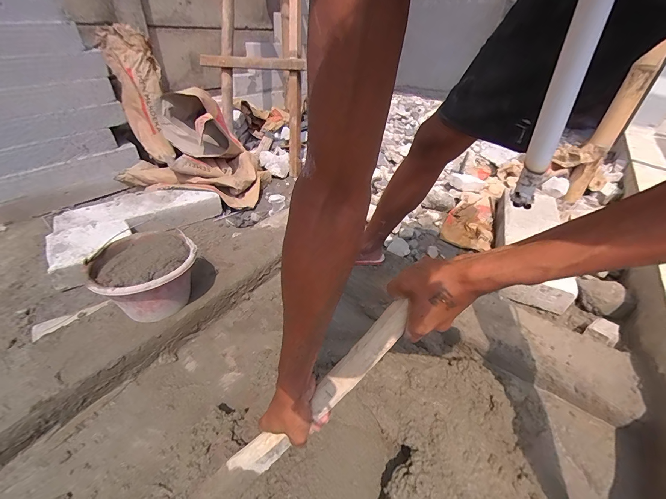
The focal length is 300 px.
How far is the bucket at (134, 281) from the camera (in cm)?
80.5
